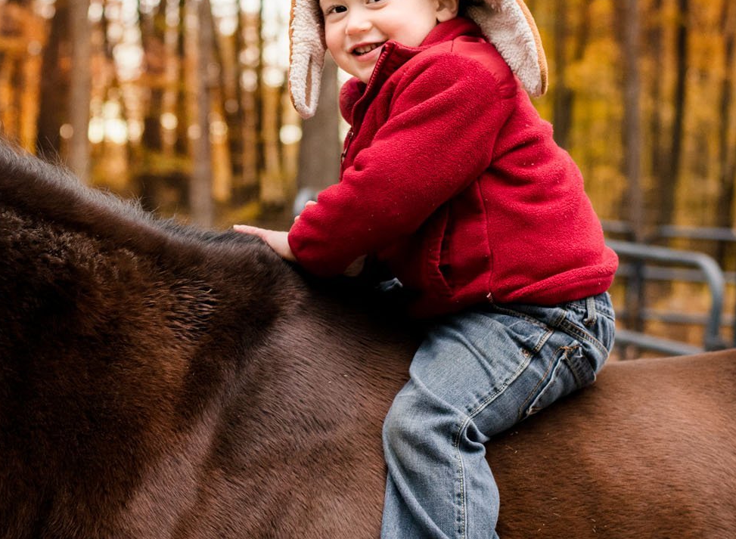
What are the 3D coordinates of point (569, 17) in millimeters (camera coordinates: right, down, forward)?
(5070, -6452, 26428)

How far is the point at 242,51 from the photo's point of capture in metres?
23.7

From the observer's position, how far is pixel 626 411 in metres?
2.18

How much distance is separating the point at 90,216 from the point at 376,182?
1.89 ft

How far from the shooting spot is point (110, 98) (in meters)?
20.1

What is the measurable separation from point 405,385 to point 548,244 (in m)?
0.40

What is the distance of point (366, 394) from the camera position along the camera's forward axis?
79.8 inches

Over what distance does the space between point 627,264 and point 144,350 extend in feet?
30.5

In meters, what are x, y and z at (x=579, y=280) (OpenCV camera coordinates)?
(0.41, 0.02, 2.11)

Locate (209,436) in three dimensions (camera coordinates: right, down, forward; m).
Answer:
(-0.30, 0.31, 1.91)

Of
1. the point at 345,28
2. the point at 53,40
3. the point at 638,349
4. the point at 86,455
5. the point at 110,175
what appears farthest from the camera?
the point at 110,175

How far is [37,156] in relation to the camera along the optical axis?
2.12 meters

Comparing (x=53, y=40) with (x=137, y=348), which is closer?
(x=137, y=348)

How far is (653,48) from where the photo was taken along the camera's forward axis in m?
25.4

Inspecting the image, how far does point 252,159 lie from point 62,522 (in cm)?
2274

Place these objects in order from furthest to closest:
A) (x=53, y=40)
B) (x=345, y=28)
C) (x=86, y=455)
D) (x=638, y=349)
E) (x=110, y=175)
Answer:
(x=110, y=175) > (x=53, y=40) > (x=638, y=349) > (x=345, y=28) > (x=86, y=455)

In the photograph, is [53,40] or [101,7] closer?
[53,40]

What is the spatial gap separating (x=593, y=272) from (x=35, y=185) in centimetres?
114

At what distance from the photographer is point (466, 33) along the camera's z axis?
2.15 metres

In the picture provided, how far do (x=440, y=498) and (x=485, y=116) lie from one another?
0.73m

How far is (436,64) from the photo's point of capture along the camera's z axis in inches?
79.8

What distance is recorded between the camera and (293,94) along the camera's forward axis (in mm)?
2360

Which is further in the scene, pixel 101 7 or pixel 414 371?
pixel 101 7
